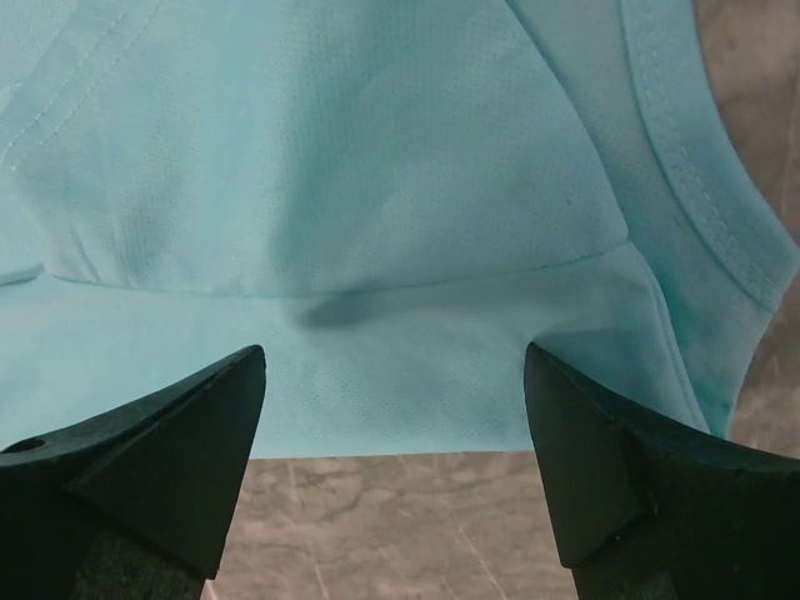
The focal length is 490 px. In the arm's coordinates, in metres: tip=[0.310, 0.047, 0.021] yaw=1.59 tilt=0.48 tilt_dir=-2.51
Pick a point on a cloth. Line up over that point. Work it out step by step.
Cloth: pixel (384, 193)
Going straight down, the gripper lands at: (399, 345)
Offset right in the picture ~ -0.004 m
Offset up in the picture ~ 0.048 m
Picture right, in the arm's axes = (cos(yaw), sin(yaw)) = (cos(1.59), sin(1.59)) = (-0.019, 1.000)
Picture up, in the arm's axes = (-sin(yaw), cos(yaw)) = (-1.000, -0.019)
Move = offset right * picture right + offset up * picture up = -0.004 * (-0.019, 1.000) + 0.048 * (-1.000, -0.019) = (-0.048, -0.005) m
New position = tip + move = (0.310, 0.047) + (-0.048, -0.005) = (0.262, 0.042) m
Distance to move = sqrt((-0.048)**2 + (-0.005)**2) = 0.048 m
Lined up to begin with (within 0.02 m)? 0.048 >= 0.02, so no
